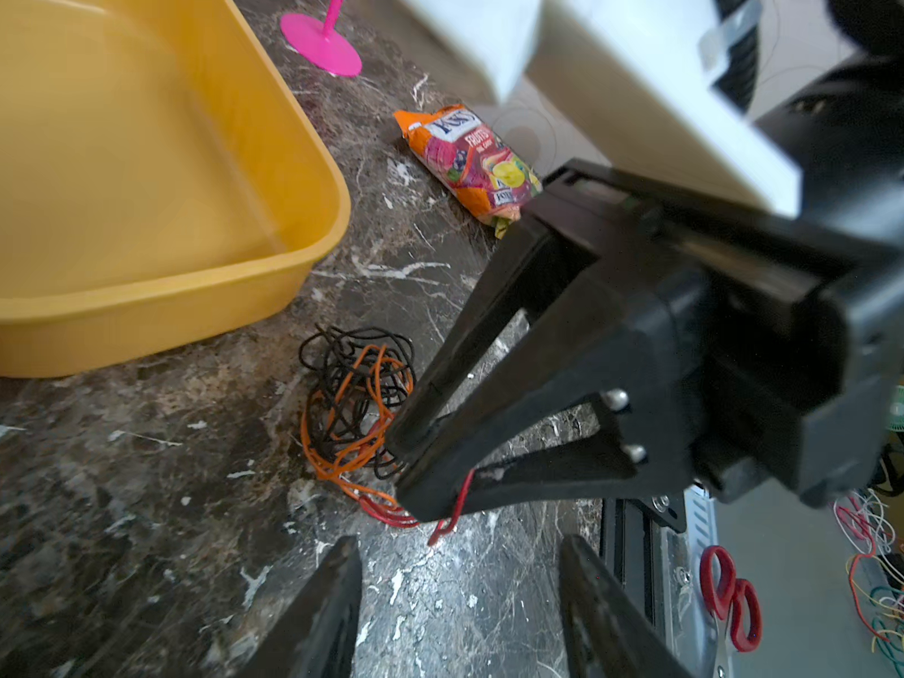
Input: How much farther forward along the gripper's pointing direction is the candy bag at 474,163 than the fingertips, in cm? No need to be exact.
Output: 32 cm
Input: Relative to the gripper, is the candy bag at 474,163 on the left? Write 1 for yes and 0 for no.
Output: 0
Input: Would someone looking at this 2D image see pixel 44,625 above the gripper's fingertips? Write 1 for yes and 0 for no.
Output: 0
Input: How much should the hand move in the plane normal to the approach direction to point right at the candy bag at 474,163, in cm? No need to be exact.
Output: right 2 cm / up 7 cm
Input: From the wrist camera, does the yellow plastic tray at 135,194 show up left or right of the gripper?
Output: left
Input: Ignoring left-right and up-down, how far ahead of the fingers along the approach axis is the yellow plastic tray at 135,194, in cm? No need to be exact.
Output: 14 cm
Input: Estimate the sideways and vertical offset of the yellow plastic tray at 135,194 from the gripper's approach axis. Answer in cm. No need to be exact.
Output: left 16 cm / up 6 cm
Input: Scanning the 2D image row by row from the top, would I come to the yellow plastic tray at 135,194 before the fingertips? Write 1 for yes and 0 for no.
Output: 1
